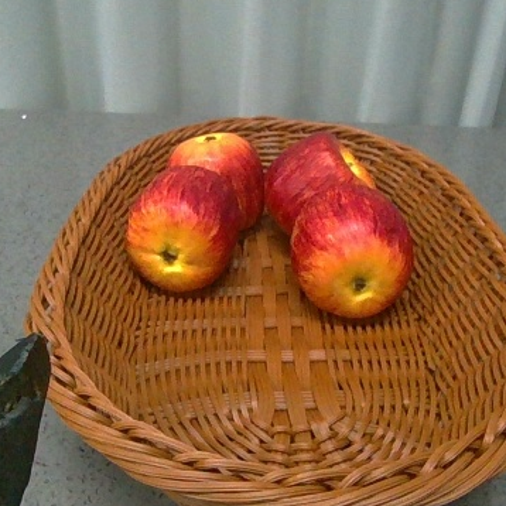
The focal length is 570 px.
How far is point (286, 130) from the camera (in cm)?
43.8
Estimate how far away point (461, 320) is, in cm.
28.4
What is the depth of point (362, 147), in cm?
41.4
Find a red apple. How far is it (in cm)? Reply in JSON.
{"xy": [184, 216], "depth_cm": 30.2}
